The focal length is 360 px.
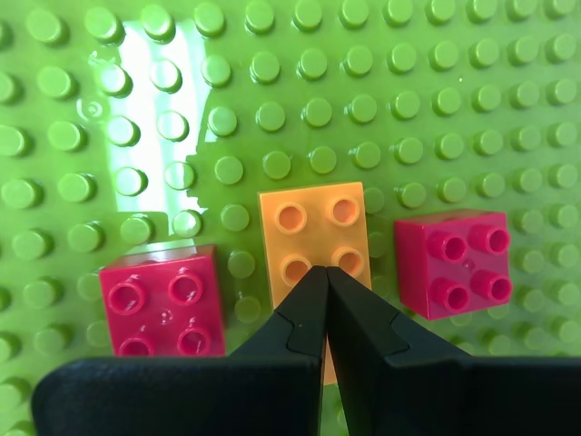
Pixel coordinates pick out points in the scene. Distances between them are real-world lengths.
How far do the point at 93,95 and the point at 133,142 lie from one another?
19 mm

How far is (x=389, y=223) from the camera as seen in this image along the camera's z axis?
134 mm

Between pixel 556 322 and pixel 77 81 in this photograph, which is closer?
pixel 77 81

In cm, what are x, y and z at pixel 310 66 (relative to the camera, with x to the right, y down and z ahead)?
(0.5, -5.1, 12.0)

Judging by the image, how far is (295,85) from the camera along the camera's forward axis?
12.3 centimetres

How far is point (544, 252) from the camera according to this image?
145 mm

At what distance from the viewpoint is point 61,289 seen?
0.119 metres

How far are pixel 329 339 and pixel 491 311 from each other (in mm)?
88

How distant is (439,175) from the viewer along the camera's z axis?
0.441 feet

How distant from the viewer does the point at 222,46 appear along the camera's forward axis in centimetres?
11.8

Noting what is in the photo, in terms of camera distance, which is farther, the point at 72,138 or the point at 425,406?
the point at 72,138

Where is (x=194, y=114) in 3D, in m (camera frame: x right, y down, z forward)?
(-0.034, -0.034, 0.119)

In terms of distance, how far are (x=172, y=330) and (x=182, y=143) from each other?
60 millimetres

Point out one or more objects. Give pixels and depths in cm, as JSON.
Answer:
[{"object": "yellow brick", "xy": [313, 238], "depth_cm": 11.2}]

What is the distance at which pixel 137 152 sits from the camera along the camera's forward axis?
0.118 meters

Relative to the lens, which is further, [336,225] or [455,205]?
[455,205]

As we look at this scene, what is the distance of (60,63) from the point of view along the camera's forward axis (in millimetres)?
111
